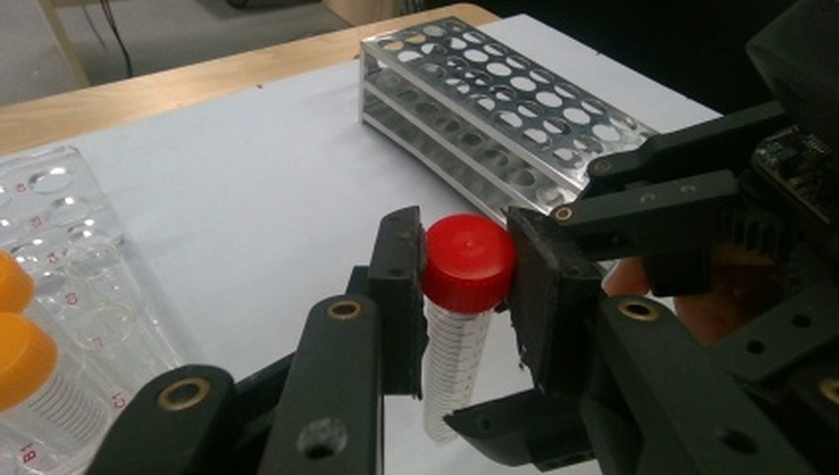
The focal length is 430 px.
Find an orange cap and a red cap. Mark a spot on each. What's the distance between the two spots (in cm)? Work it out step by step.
Orange cap: pixel (26, 345), depth: about 9.7 cm
Red cap: pixel (469, 252), depth: about 9.6 cm
Offset across the image: about 10.3 cm
Depth offset = 9.7 - 9.6 = 0.1 cm
Distance = sqrt(offset across the image^2 + depth offset^2) = sqrt(10.3^2 + 0.1^2) = 10.3 cm
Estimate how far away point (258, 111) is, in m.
0.369
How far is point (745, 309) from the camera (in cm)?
13.4
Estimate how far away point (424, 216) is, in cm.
31.2
